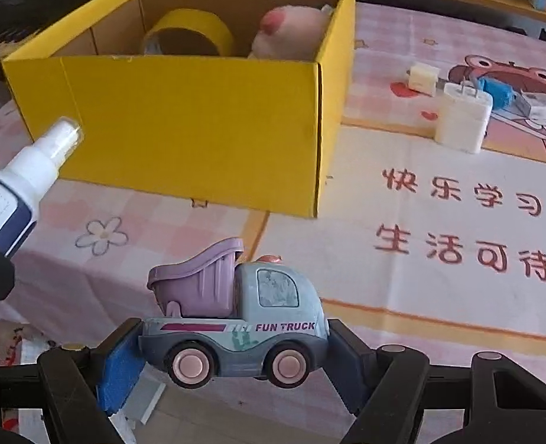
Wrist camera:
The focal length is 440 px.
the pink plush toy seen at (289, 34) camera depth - 0.324 m
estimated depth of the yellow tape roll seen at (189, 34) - 0.408 m
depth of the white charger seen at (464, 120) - 0.341 m
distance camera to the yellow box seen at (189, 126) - 0.272 m
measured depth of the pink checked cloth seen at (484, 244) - 0.286 m
